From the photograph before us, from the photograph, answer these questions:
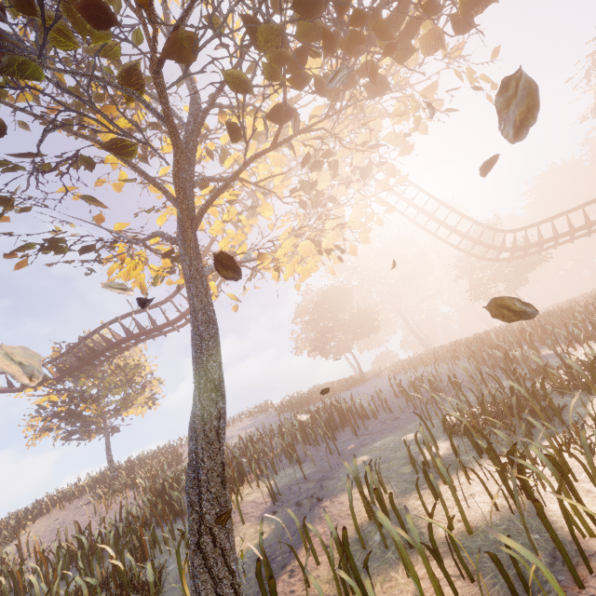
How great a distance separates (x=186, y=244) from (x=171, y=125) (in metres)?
1.67

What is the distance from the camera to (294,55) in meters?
3.63

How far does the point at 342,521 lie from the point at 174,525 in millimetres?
6918

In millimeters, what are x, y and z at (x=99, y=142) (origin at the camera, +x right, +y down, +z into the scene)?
(-3054, -2382, 4578)

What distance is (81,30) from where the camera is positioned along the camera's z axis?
3.07m

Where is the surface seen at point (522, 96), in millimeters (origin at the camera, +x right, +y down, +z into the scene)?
(1170, -1049, 1550)

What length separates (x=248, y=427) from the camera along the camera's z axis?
29.1 metres

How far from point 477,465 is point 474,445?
0.35 m

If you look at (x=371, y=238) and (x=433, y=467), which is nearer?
(x=433, y=467)

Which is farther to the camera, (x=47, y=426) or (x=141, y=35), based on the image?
(x=47, y=426)

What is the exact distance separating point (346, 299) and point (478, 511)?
33308mm

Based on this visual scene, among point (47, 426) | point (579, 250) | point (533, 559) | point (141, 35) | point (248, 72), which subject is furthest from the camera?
point (579, 250)

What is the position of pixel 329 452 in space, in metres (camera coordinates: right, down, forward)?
(1.10, 5.41, 10.47)

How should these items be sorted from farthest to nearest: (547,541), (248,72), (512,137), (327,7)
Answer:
(248,72) → (327,7) → (547,541) → (512,137)

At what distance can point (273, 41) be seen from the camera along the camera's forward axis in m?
3.47

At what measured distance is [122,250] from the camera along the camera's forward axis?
24.9ft

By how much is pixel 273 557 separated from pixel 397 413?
757 centimetres

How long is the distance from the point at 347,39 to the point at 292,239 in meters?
3.91

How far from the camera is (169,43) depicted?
301cm

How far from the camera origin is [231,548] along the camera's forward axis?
3.65 meters

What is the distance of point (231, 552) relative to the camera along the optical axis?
11.8 feet

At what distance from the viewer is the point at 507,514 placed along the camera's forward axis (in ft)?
13.4

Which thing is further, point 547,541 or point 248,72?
point 248,72
